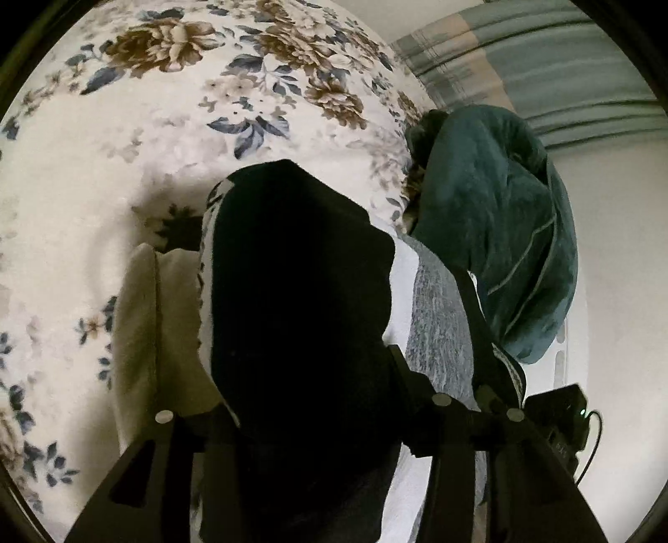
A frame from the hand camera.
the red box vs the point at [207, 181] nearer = Not found.
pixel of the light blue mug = Not in view.
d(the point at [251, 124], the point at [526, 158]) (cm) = 75.4
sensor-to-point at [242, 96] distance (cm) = 25.0
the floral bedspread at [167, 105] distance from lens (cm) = 18.4
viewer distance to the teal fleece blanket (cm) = 45.4
